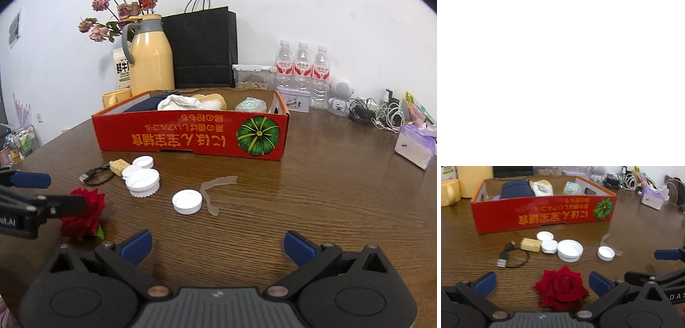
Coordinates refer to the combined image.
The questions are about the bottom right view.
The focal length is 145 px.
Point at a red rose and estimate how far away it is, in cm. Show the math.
Position in the image: (562, 287)
Edges: (539, 296), (582, 281)
Apparent span = sqrt((582 - 539)**2 + (296 - 281)**2) = 46 px
Real span ~ 5.1 cm
Distance from the camera = focal length * real span / apparent span = 145 * 5.1 / 46 = 16.1 cm
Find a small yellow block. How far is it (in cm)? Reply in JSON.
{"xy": [529, 244], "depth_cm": 23.4}
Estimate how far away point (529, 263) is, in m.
0.218
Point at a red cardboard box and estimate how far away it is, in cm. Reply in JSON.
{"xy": [543, 216], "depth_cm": 28.9}
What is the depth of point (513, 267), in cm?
20.8
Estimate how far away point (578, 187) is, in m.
0.411
